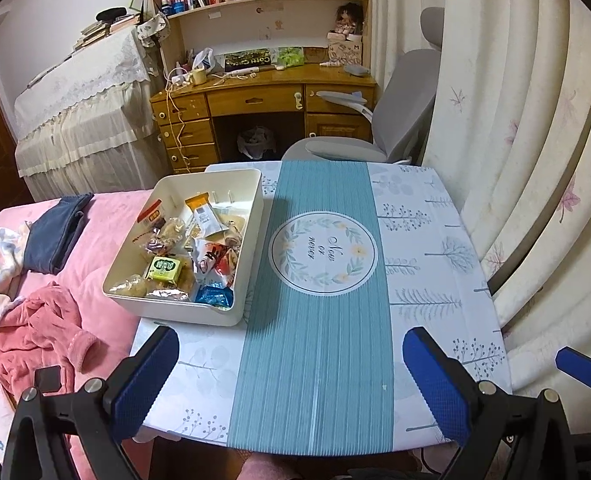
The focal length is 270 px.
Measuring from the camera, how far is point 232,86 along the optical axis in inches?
45.08

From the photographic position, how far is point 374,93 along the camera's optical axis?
111.9 cm

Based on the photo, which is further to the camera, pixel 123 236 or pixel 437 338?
pixel 123 236

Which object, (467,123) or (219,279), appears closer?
(219,279)

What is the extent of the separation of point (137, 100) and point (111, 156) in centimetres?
38.4

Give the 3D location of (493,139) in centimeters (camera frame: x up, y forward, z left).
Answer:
(19.9, 38.5, -37.9)

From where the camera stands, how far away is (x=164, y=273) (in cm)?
39.5

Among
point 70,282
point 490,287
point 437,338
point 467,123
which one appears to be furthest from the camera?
point 70,282

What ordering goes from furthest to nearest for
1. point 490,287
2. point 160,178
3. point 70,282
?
point 160,178 → point 70,282 → point 490,287

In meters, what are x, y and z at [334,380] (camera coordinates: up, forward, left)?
(-0.200, 0.345, -0.057)

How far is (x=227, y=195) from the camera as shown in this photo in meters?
0.595

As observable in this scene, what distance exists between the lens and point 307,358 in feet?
1.210

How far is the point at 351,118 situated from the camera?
1.235 meters

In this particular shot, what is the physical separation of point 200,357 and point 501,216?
579 mm

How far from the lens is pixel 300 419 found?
0.308 m

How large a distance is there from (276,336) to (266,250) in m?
0.176

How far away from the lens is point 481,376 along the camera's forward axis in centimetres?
31.7

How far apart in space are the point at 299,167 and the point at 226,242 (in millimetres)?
328

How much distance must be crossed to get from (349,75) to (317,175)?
2.842 ft

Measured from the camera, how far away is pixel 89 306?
1.877 feet

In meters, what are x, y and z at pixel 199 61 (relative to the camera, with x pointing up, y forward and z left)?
(1.027, 1.207, 0.532)

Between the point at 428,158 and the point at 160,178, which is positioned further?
the point at 160,178

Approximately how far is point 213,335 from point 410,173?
2.043 feet
